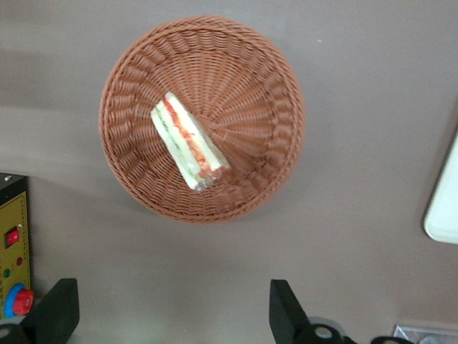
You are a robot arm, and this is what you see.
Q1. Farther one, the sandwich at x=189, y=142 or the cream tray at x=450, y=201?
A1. The cream tray.

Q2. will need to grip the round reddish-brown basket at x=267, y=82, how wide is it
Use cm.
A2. 29.2 centimeters.

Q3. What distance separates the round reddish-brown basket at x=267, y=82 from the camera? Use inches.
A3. 18.9 inches.

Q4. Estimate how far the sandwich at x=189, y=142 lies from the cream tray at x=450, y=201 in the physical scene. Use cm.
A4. 44.7 centimeters.

